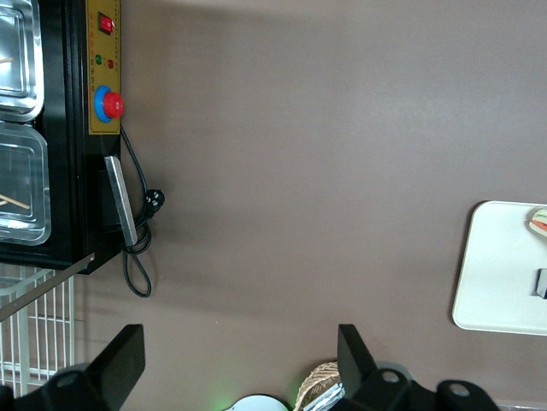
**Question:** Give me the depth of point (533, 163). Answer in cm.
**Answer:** 57.2 cm

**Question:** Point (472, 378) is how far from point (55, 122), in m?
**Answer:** 0.858 m

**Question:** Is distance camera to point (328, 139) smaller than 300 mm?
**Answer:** No

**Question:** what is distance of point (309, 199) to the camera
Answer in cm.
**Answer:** 60.4 cm

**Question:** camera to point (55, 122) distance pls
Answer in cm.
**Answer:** 46.0 cm

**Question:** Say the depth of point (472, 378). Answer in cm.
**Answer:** 65.7 cm

